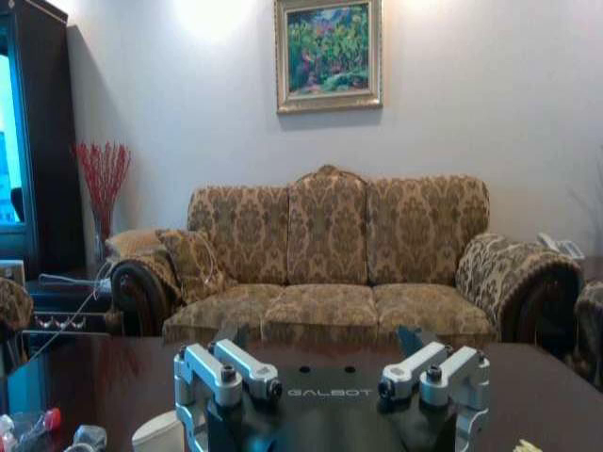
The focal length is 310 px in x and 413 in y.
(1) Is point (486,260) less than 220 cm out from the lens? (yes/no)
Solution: yes
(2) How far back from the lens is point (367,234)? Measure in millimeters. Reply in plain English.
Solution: Seen from the camera, point (367,234) lies at a depth of 1976 mm.
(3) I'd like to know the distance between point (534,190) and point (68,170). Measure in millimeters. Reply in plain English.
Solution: Straight-line distance, point (534,190) to point (68,170): 3549 mm.
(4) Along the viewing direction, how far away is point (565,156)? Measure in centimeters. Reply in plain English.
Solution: Point (565,156) lies at roughly 204.5 cm from the camera.
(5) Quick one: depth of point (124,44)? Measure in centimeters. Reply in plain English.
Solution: From the lens, point (124,44) is about 246.8 cm away.
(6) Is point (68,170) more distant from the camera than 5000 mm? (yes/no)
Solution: no
